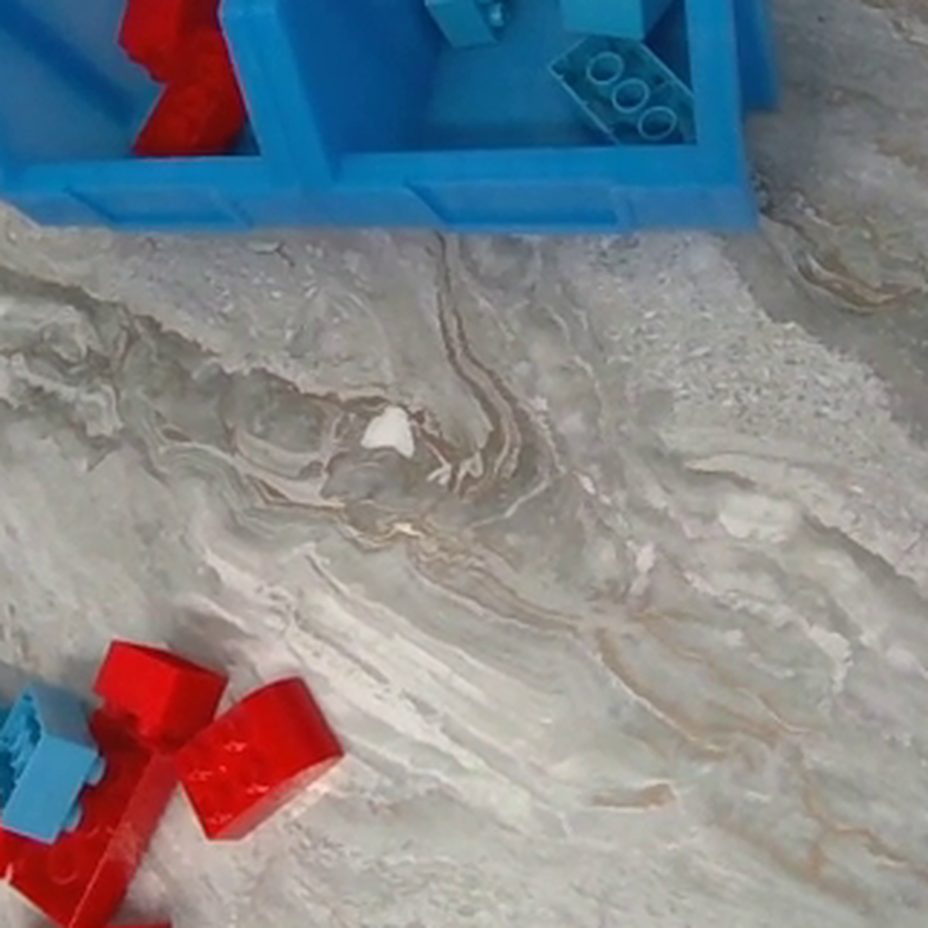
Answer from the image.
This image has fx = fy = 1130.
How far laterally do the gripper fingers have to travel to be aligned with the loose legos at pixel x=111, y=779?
About 104 mm to the left.
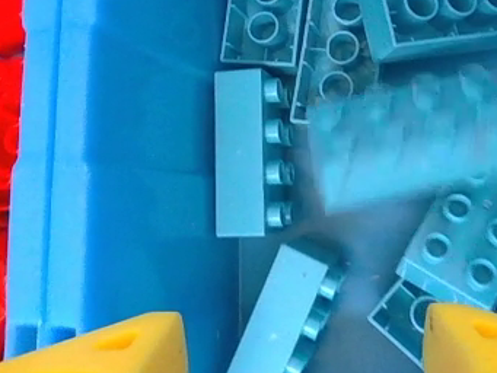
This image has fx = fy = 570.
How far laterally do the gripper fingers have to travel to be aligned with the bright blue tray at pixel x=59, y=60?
About 64 mm to the left.
